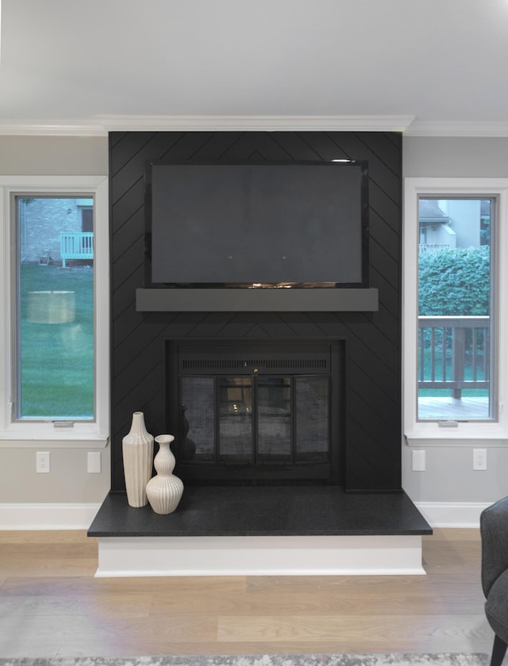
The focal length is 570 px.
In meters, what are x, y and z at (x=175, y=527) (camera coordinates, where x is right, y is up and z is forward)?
(-0.40, -0.99, 2.93)

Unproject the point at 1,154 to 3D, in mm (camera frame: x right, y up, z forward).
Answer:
(-1502, 1063, 3414)

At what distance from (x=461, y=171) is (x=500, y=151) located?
0.26 m

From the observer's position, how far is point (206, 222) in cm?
327

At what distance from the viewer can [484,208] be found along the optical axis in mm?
3572

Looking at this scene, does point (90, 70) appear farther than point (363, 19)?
Yes

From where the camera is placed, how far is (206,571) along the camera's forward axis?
2934mm

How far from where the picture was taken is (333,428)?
3.49m

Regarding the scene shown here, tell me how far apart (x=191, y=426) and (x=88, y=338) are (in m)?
0.86

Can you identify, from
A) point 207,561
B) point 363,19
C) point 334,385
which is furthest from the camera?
point 334,385

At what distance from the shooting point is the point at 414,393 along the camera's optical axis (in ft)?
11.6

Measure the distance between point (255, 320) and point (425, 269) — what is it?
3.77 feet

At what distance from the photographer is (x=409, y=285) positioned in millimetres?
3471

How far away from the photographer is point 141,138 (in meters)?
3.28

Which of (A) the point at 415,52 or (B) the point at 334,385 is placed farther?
(B) the point at 334,385

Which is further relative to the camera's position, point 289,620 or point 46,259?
point 46,259

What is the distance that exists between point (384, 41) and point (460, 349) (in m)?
2.02

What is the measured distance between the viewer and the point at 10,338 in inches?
139

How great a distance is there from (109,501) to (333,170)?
2.28 metres

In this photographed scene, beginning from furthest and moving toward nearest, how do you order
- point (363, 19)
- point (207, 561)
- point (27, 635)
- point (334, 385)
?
point (334, 385)
point (207, 561)
point (27, 635)
point (363, 19)

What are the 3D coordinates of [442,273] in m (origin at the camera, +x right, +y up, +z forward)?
(1.18, 0.37, 3.61)

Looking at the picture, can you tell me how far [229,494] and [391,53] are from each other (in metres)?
2.43

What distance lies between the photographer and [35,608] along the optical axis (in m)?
2.62
